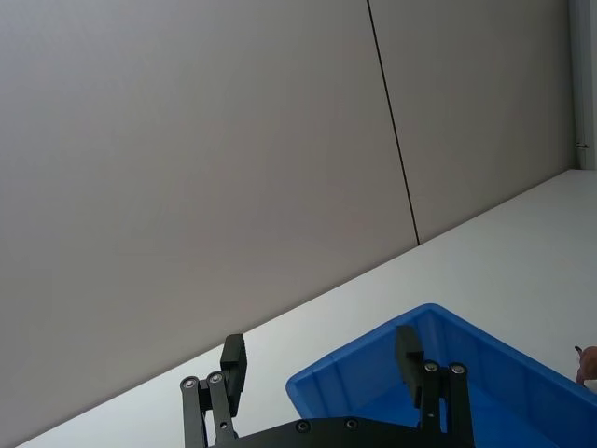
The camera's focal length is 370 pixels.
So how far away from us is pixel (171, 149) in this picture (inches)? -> 19.0
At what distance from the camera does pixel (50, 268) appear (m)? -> 0.448
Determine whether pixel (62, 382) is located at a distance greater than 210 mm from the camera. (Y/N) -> Y
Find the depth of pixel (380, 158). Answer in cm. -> 61.0
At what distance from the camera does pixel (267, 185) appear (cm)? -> 54.2
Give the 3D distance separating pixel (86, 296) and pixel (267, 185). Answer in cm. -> 28.1
